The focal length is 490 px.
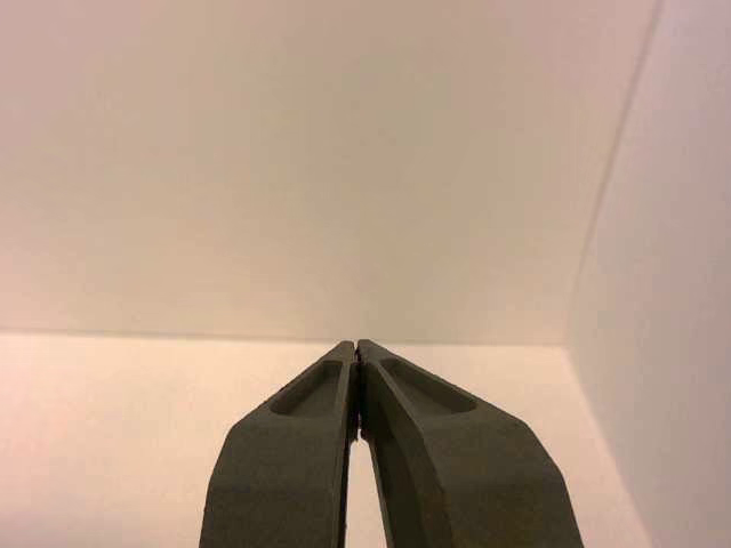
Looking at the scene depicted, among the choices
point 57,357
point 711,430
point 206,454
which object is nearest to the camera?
point 711,430

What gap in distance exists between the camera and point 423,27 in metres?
0.450

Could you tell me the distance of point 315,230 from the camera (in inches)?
21.90

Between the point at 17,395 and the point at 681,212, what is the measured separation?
2.409 ft

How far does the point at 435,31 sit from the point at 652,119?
0.222 meters

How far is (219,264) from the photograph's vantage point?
576 mm

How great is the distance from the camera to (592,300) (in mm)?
580

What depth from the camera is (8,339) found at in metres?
0.634

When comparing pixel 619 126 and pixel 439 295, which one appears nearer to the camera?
pixel 619 126

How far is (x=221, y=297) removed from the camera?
0.603 meters

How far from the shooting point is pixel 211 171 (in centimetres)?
51.0

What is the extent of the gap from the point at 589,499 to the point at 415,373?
48.3 centimetres

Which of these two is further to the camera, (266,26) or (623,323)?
(623,323)

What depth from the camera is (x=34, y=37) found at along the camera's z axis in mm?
427

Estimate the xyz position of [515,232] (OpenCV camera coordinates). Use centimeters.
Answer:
(17.0, -4.8, 57.1)

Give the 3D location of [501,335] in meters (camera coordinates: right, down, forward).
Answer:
(0.177, 0.080, 0.651)

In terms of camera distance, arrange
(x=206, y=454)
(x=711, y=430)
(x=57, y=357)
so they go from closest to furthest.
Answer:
(x=711, y=430) → (x=206, y=454) → (x=57, y=357)

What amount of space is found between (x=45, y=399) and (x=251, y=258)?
301mm

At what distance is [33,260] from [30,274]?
0.95 inches

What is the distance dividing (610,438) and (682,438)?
96 mm

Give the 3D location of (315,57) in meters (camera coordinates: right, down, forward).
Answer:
(-0.048, -0.204, 0.455)

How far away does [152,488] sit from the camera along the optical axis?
0.466m

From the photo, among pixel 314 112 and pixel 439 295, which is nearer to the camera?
pixel 314 112
